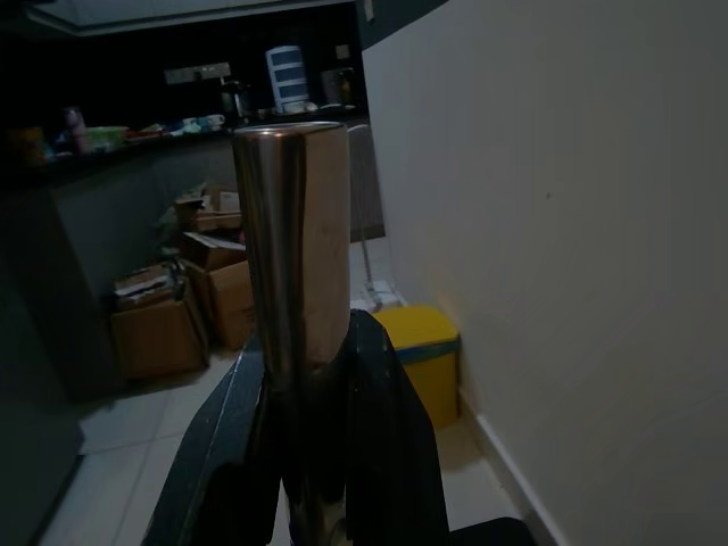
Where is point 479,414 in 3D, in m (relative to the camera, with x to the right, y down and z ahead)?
(0.246, 0.322, 0.985)

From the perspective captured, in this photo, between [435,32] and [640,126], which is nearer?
[640,126]

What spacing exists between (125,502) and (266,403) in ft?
3.782

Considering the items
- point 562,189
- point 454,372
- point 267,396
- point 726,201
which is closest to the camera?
point 267,396

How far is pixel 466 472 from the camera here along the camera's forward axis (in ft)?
3.118

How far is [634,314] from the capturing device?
469 millimetres

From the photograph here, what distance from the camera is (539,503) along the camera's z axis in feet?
2.562

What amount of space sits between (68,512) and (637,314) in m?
1.154

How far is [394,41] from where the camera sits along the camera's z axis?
1.093 metres

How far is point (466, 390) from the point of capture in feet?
3.412

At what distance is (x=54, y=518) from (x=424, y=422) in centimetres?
123.2

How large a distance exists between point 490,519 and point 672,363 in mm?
568

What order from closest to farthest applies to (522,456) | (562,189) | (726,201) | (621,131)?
(726,201), (621,131), (562,189), (522,456)

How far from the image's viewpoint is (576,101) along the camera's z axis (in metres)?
0.500

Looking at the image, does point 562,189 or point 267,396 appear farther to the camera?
point 562,189

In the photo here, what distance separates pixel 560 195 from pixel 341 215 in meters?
0.548

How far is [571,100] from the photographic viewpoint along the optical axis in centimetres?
50.8

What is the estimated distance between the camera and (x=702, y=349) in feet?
1.297

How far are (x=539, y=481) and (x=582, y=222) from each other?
495mm

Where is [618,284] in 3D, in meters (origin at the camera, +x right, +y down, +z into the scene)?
(0.269, 0.021, 0.486)

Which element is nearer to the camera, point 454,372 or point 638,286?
point 638,286

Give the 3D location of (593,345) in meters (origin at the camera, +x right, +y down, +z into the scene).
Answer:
(0.272, 0.096, 0.546)

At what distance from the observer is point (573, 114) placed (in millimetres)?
507
